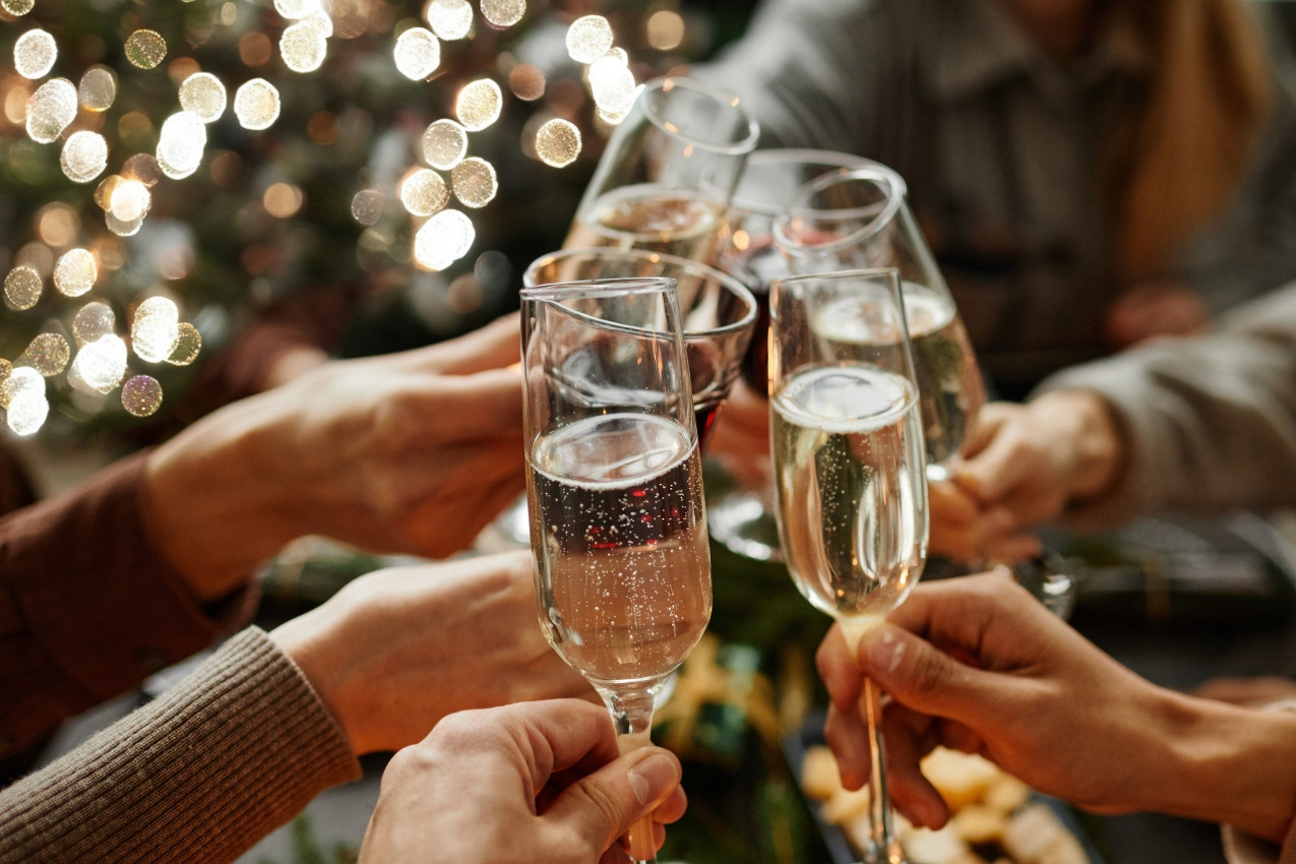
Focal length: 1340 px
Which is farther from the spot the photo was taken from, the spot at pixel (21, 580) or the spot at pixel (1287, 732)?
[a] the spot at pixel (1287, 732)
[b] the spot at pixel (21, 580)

b

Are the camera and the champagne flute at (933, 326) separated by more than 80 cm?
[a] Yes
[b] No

b

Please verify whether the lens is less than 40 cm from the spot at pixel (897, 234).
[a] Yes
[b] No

b

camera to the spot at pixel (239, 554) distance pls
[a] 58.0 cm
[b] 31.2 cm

a

